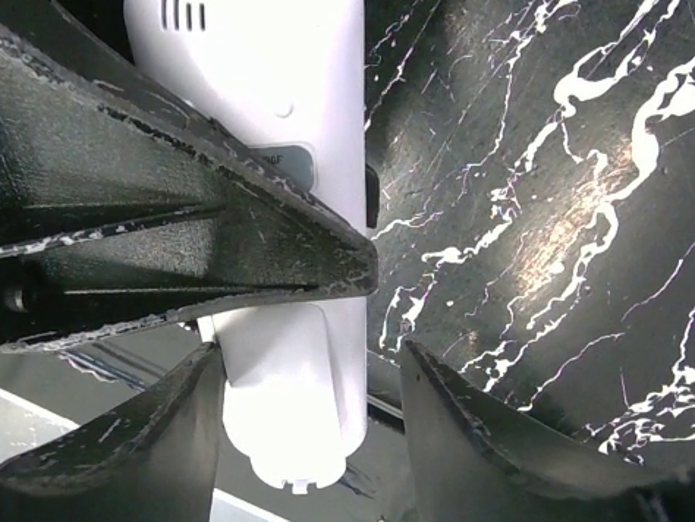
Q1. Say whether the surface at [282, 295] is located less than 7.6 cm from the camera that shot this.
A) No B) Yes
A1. A)

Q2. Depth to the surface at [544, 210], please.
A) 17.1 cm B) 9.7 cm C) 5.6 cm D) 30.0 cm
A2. D)

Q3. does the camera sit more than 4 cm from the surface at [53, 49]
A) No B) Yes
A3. B)

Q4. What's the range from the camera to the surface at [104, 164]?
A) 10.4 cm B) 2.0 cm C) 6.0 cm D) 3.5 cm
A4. A)

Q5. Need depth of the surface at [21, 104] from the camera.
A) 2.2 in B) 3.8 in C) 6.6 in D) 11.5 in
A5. B)

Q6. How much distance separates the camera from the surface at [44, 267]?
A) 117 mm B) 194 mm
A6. A)

